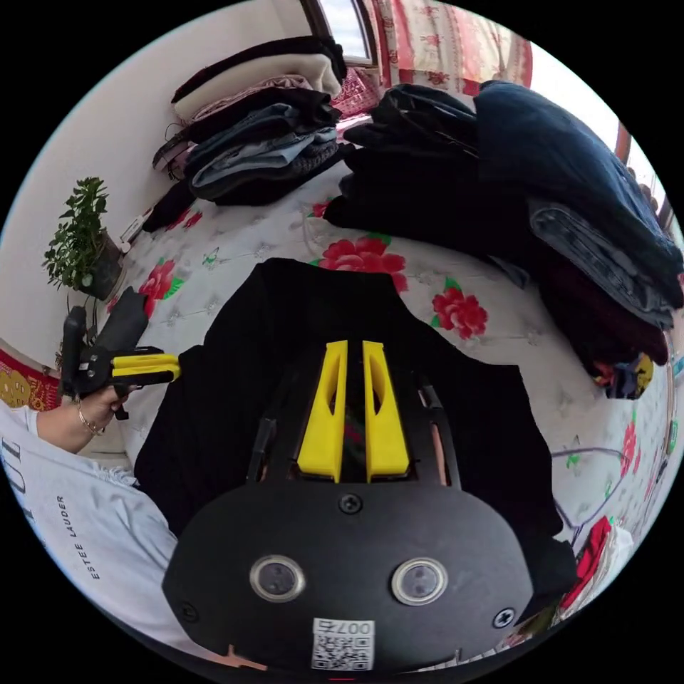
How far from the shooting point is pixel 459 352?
0.231m

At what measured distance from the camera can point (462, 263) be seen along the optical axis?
0.933 ft

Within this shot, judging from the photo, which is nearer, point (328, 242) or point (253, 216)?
point (328, 242)

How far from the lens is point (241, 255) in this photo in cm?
36.0

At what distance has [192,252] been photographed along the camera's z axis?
0.403 m

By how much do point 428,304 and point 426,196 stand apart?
0.166 meters

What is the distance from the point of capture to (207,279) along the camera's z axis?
352mm

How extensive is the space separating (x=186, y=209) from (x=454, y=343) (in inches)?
38.90

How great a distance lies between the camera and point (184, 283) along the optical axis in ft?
1.190

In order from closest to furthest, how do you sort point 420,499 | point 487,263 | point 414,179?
point 420,499
point 414,179
point 487,263

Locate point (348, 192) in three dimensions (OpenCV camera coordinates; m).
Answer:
(0.011, -0.267, 0.285)

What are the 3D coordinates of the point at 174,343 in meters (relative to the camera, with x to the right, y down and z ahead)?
(-0.331, -0.008, 0.310)

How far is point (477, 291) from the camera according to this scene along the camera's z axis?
26.4 cm

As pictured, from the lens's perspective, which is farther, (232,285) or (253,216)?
(253,216)

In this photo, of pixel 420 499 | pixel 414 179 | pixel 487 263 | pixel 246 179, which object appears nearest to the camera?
pixel 420 499

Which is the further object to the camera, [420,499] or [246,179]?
[246,179]

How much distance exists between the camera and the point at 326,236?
34.2 cm

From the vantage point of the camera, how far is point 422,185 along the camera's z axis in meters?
0.221

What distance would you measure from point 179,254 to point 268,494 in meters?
0.651

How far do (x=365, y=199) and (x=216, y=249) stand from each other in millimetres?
352

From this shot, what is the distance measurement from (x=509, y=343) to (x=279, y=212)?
529mm

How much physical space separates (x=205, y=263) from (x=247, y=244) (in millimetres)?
114

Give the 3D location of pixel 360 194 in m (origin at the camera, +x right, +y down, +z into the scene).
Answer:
(0.029, -0.253, 0.275)
